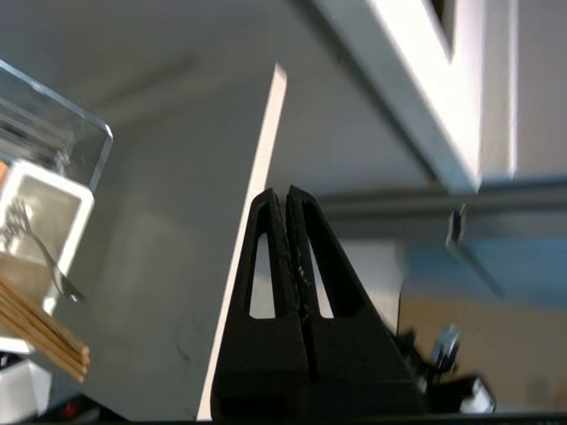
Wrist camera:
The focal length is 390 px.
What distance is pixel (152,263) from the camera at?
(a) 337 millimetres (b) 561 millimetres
a

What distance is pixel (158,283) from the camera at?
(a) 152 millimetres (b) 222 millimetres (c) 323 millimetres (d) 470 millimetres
c

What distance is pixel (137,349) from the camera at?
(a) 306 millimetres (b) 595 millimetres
a

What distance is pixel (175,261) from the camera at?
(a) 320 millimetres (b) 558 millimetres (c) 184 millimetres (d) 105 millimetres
a

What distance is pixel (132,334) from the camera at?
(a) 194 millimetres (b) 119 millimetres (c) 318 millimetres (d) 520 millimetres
c

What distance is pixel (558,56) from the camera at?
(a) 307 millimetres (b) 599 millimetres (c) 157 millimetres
b

